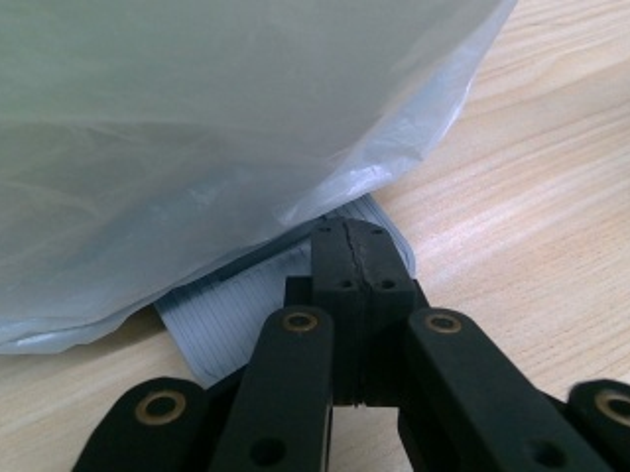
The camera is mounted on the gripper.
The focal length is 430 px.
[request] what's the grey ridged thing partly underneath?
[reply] It's partly under the pale plastic bag.
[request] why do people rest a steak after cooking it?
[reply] Resting helps the meat hold on to its juices when it's cut.
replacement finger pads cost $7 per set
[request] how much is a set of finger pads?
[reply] $7
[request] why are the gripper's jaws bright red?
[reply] They're not red, they're black.
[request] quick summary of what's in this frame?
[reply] A black gripper points at a grey ridged flat item partly covered by a pale translucent plastic bag on a light wood-grain surface.
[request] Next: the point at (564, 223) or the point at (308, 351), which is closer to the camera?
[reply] point at (308, 351)
